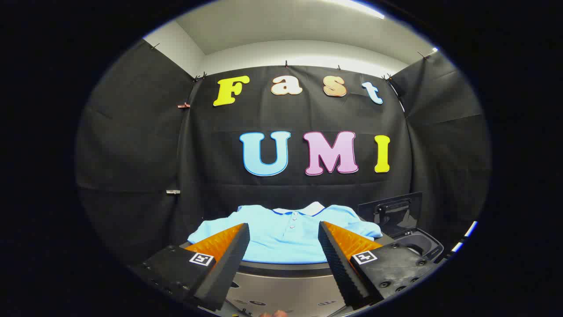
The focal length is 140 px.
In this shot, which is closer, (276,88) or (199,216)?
(199,216)

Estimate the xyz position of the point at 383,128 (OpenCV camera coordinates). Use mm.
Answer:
(768, -322, 898)

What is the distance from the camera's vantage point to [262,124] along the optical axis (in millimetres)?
897

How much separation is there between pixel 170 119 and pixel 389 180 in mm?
1676

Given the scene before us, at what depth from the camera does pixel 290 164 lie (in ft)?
2.91

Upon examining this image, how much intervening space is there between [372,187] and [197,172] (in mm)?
1218

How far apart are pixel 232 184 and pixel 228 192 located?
68 mm

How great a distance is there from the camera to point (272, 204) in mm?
854

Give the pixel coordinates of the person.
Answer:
(277, 315)

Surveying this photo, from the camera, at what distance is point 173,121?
2.553ft

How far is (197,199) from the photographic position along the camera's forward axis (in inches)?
32.78

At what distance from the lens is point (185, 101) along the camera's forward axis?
87.4 centimetres

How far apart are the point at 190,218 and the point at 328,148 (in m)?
1.09

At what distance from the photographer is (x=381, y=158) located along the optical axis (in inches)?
34.48

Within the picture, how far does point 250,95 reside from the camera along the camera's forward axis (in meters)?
0.91

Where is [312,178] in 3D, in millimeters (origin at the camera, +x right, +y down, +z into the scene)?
(176, 103, 880)
